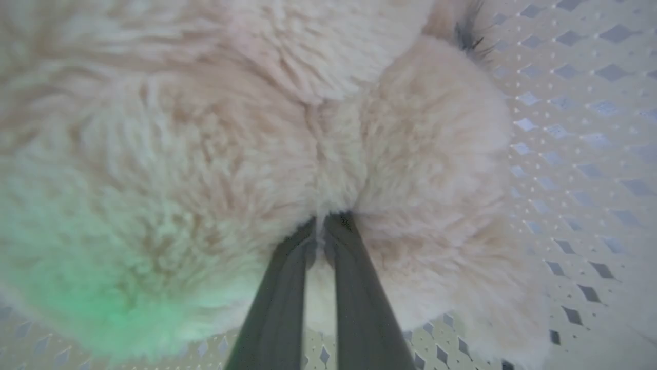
1. distance from camera to pixel <557, 18>?
(1) 175 millimeters
(2) 91 millimeters
2
